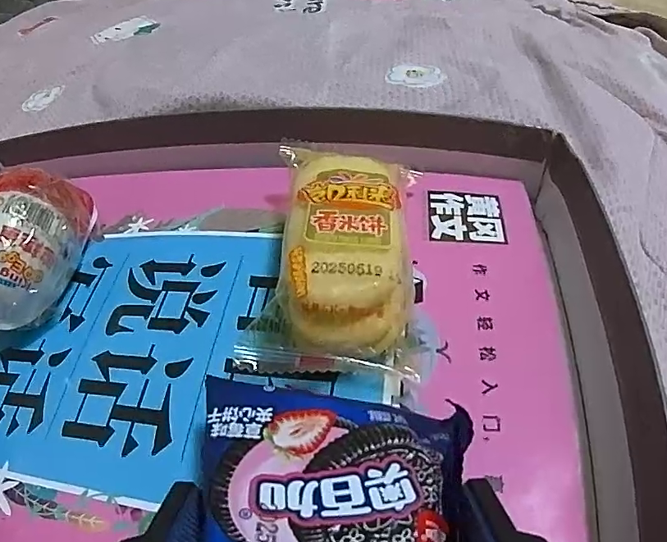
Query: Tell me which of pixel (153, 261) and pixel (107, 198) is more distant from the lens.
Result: Pixel (107, 198) is further away.
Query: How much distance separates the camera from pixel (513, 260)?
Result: Estimated at 0.187 m.
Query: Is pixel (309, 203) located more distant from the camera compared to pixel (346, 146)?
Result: No
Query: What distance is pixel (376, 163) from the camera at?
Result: About 0.189 m.
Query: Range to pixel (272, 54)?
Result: It's about 0.333 m away.
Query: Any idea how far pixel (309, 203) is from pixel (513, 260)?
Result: It's about 0.081 m.
